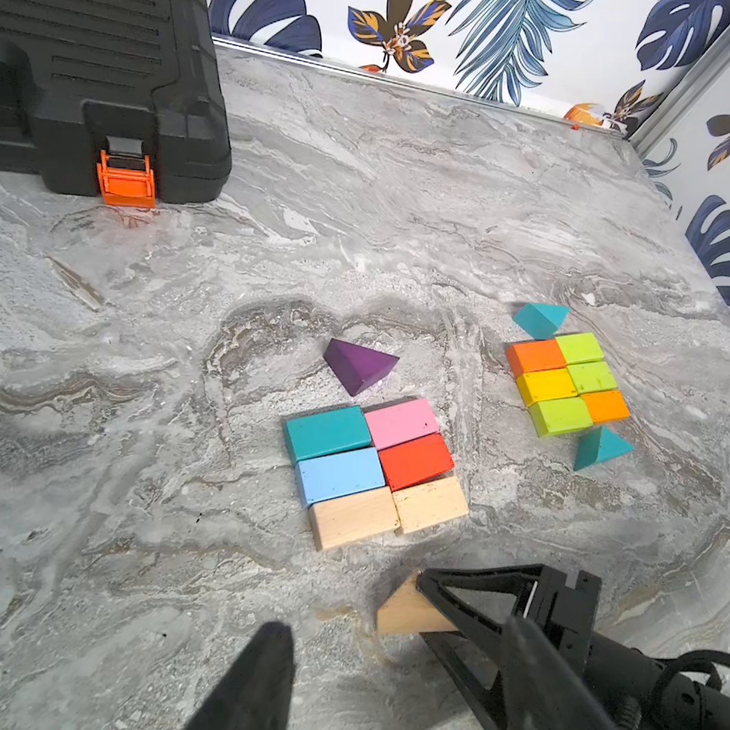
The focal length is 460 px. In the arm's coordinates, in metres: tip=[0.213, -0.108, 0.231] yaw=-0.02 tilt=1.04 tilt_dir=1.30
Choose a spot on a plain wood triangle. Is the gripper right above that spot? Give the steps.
Plain wood triangle: pixel (407, 612)
Going straight down, the gripper lands at: (255, 662)
Offset right in the picture ≈ 0.088 m
Offset up in the picture ≈ 0.027 m
Picture right, in the arm's axes = (cos(yaw), sin(yaw)) = (cos(-0.02), sin(-0.02)) = (1.000, -0.020)
Picture up, in the arm's axes = (-sin(yaw), cos(yaw)) = (0.020, 1.000)
Move = offset right * picture right + offset up * picture up = 0.088 * (1.000, -0.020) + 0.027 * (0.020, 1.000) = (0.089, 0.025) m
Goal = tip + move = (0.213, -0.108) + (0.089, 0.025) = (0.302, -0.083) m
Distance to move = sqrt(0.089^2 + 0.025^2) = 0.092 m
Lined up (within 0.02 m)? 0.092 >= 0.02, so no
